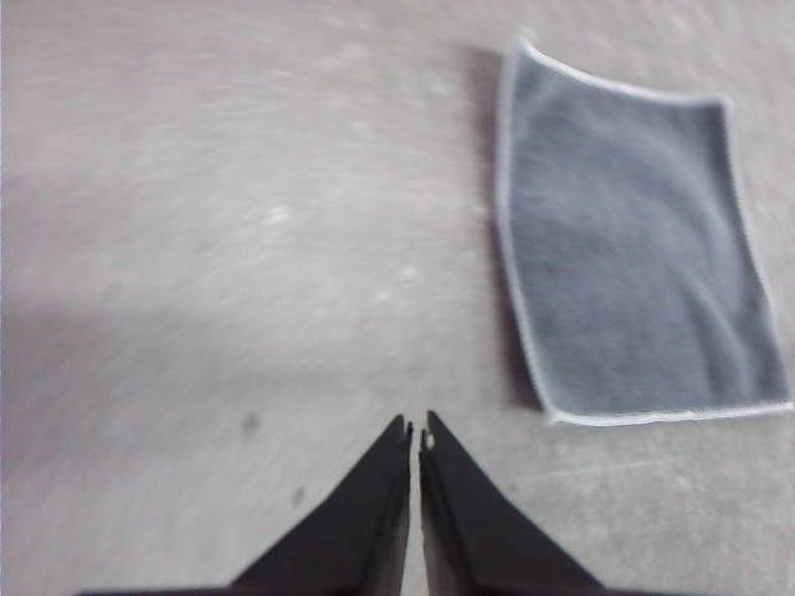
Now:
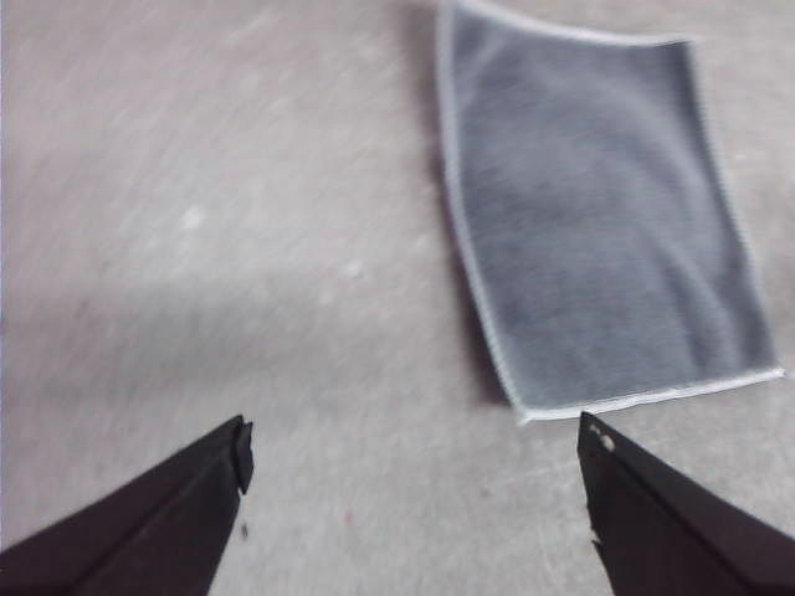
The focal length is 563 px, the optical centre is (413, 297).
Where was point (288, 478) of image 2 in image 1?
[342, 449]
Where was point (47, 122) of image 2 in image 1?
[165, 122]
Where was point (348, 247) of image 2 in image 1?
[406, 253]
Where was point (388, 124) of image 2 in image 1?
[448, 150]
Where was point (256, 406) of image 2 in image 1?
[317, 385]
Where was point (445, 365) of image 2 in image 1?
[484, 366]
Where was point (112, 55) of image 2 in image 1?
[221, 70]
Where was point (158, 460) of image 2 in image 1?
[234, 418]
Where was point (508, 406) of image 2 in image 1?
[538, 409]
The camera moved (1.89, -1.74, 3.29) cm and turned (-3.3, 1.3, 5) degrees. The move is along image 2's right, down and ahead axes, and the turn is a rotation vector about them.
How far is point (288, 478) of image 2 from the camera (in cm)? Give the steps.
Same point in image 1: (342, 449)
Lens distortion: small
With the camera's turn undone = (342, 449) rotated by (3.3, -1.3, -5) degrees = (342, 421)
Shift in y = 421 - 478 = -57 px
Pixels from centre = 421 - 297 = 124 px
Depth = (focal length * move down - pixels from centre * move ahead) / shift = (563 * (-1.74) - 124 * 3.29) / (-57) = (-979.62 - 407.96) / (-57) = -1387.58 / (-57) = 24.3 cm
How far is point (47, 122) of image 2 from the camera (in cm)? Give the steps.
Same point in image 1: (165, 122)
Lens distortion: small
With the camera's turn undone = (165, 122) rotated by (3.3, -1.3, -5) degrees = (128, 107)
Shift in x = 128 - 47 = 81 px
Pixels from centre = 128 - 413 = -285 px
Depth = (focal length * move right - pixels from centre * move ahead) / shift = (563 * 1.89 - (-285) * 3.29) / 81 = (1064.07 - (-937.65)) / 81 = 2001.72 / 81 = 24.7 cm
